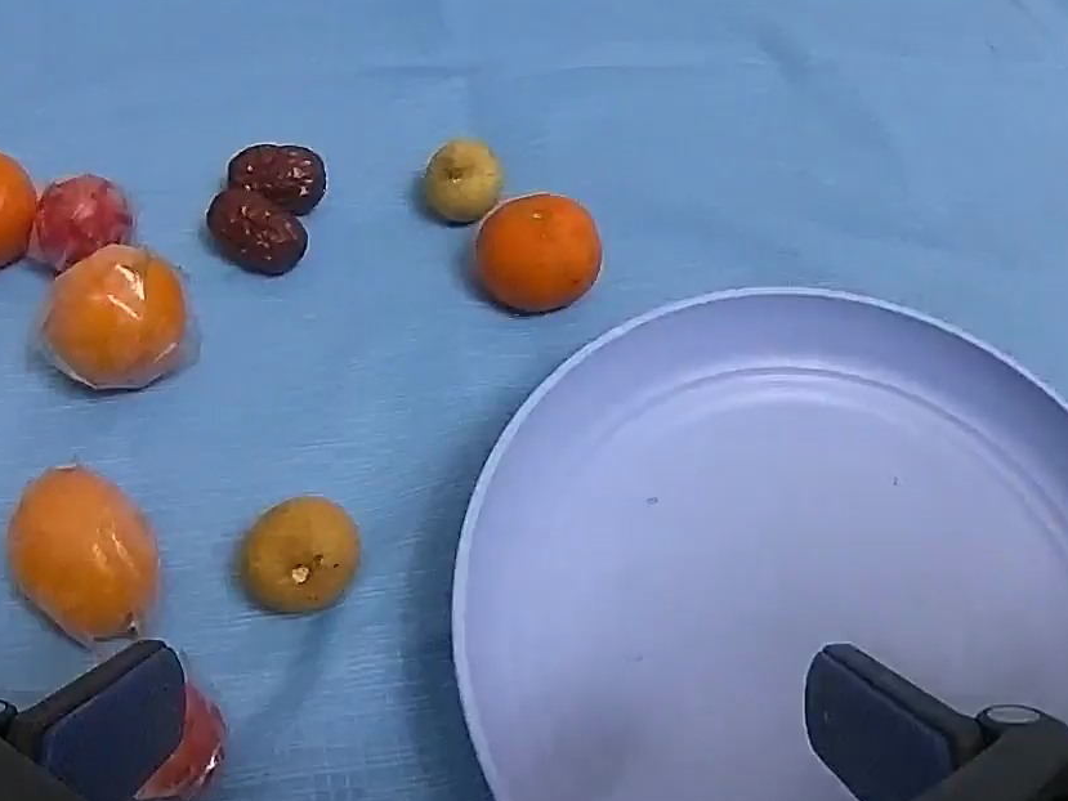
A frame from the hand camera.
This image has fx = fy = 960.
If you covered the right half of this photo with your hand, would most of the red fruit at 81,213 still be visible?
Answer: yes
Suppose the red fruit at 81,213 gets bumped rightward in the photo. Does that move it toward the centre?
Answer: yes
